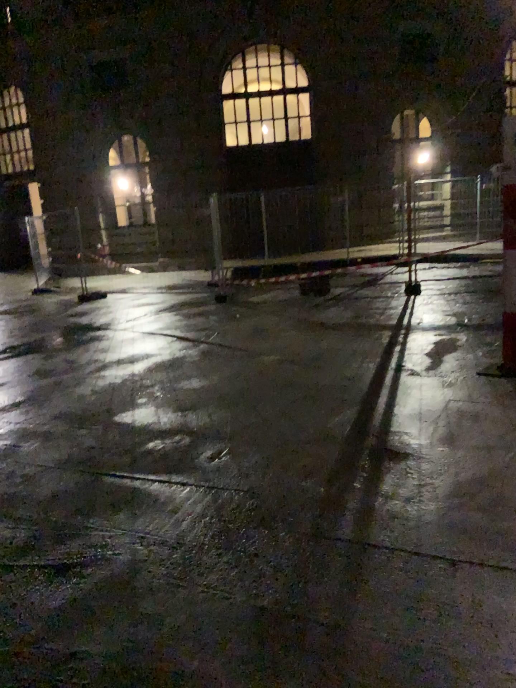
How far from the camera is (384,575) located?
220cm

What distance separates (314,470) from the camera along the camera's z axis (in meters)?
3.19

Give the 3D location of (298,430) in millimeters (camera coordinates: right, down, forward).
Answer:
(275, 620, 3793)

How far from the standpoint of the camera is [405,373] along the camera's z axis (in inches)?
186

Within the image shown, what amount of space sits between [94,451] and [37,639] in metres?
1.69

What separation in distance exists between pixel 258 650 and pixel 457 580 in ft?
2.62

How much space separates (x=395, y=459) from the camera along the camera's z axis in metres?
3.26

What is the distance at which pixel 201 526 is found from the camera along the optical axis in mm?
2627

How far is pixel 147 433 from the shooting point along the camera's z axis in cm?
387

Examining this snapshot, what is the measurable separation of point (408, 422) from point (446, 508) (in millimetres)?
1127

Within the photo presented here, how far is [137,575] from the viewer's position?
2312 mm

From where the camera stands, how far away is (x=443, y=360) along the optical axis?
4.94 meters

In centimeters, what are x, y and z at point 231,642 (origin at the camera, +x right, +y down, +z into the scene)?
(-8, 101, 189)

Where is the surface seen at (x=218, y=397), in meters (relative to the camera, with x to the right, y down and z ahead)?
(-0.31, 0.49, 4.59)

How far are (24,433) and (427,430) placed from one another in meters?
2.74

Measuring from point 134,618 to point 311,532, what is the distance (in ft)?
2.76

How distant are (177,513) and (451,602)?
131 centimetres

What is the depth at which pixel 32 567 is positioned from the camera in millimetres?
2408

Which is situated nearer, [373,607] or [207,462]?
[373,607]
